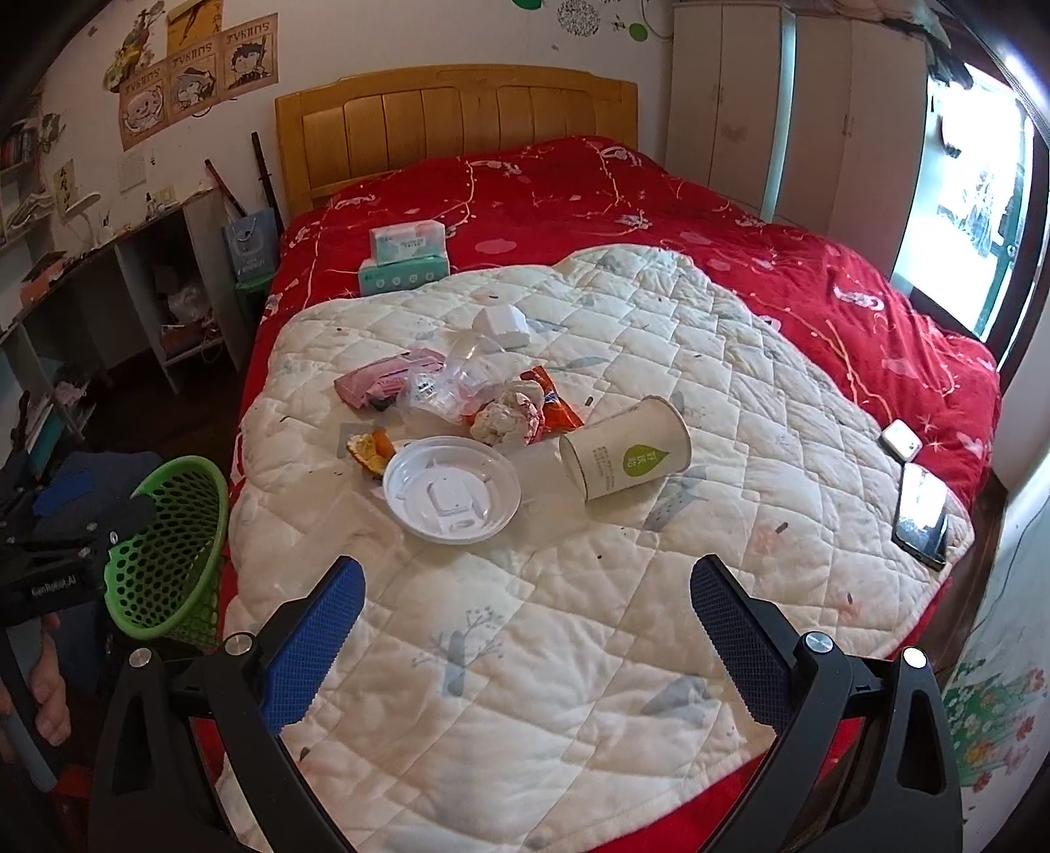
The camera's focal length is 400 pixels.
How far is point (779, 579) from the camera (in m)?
0.236
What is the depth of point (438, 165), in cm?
127.0
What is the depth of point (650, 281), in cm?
64.6
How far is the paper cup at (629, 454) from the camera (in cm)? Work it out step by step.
Physical span ≈ 5.4 cm
Edge pixels: (612, 417), (642, 483)
Span in the image = √((642 − 612)² + (483 − 417)²) = 72 px
Distance from the camera = focal length × physical span ÷ span in the image = 400 × 5.4 ÷ 72 = 30.0 cm
